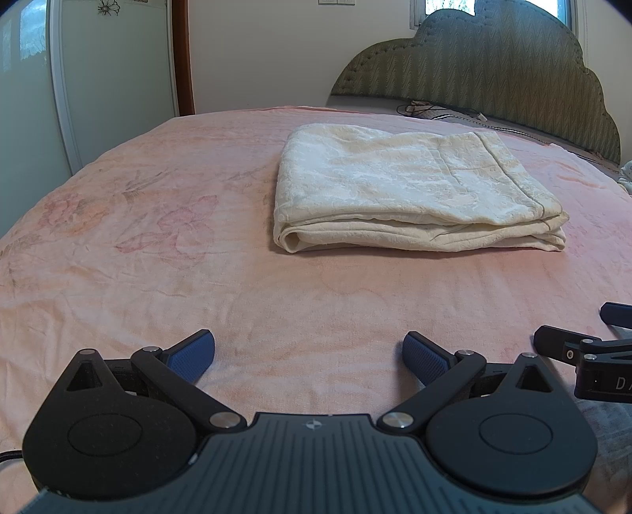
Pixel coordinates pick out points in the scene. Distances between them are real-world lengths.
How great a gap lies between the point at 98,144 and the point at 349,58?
3.818 feet

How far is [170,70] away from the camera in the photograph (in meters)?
1.124

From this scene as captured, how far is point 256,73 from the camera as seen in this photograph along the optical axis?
1.240 meters

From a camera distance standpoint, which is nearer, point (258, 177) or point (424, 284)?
point (424, 284)

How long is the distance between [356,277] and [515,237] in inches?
6.10

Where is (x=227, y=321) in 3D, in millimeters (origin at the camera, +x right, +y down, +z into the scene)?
(-48, 31, 157)

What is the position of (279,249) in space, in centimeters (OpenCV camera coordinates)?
(-2.4, -1.1, 20.9)

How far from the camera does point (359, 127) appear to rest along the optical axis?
337 mm

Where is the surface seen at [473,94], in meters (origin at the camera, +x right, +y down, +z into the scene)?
(0.824, -0.881, 1.172)

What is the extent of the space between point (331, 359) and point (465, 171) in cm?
26.3

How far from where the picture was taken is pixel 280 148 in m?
0.397

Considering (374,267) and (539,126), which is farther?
(539,126)

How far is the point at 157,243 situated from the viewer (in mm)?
211

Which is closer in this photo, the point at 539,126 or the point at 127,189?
the point at 127,189

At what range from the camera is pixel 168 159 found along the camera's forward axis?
36.6 cm

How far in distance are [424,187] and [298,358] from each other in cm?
19.1

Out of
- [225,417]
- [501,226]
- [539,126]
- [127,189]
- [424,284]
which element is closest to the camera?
[225,417]

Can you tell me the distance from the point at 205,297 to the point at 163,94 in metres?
1.440

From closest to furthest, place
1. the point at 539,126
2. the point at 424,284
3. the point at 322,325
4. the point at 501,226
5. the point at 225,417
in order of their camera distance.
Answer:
1. the point at 225,417
2. the point at 322,325
3. the point at 424,284
4. the point at 501,226
5. the point at 539,126

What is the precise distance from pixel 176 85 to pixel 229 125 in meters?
1.123

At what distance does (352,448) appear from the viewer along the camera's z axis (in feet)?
0.173

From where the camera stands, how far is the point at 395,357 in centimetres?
14.1

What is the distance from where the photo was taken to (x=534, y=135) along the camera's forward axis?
1191mm
